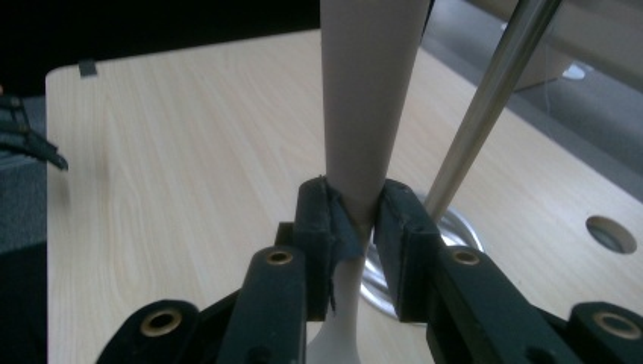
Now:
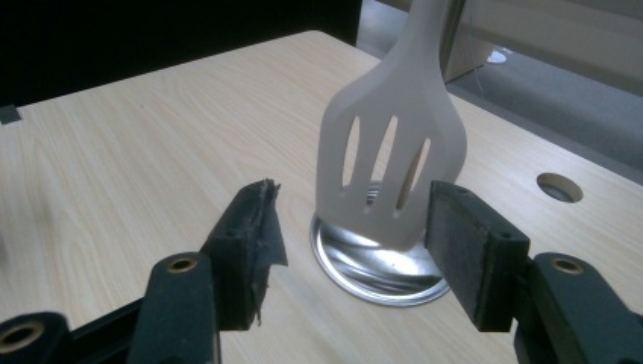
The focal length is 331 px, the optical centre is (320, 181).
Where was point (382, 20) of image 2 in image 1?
[455, 15]
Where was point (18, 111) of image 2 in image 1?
[96, 66]
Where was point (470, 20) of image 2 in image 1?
[553, 29]
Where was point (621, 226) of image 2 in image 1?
out of view
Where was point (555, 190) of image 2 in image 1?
[607, 237]
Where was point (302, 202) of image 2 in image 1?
hidden
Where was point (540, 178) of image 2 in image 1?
[591, 220]
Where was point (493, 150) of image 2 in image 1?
[544, 181]
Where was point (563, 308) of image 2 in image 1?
on the gripper
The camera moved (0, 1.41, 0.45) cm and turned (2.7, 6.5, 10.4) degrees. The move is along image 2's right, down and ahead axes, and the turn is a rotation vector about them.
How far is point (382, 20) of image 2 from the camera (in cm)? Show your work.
Same point in image 1: (455, 15)
Lens distortion: small
Corrected for the turn = (455, 15) rotated by (-2.7, -6.5, -10.4) degrees = (382, 22)
Shift in y = 22 − 20 = 2 px, too small to triangulate
Depth by eye ≈ 237.2 cm
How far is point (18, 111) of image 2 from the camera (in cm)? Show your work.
Same point in image 1: (96, 66)
Lens distortion: small
Corrected for the turn = (96, 66) rotated by (-2.7, -6.5, -10.4) degrees = (22, 122)
Shift in y = 122 − 111 = 11 px
Pixels from centre = 122 − 181 = -59 px
Depth = (focal length × move down − pixels from centre × move ahead) ÷ shift = (331 × 1.41 − (-59) × 0.45) ÷ 11 = (466.71 − (-26.55)) ÷ 11 = 493.26 ÷ 11 = 44.8 cm
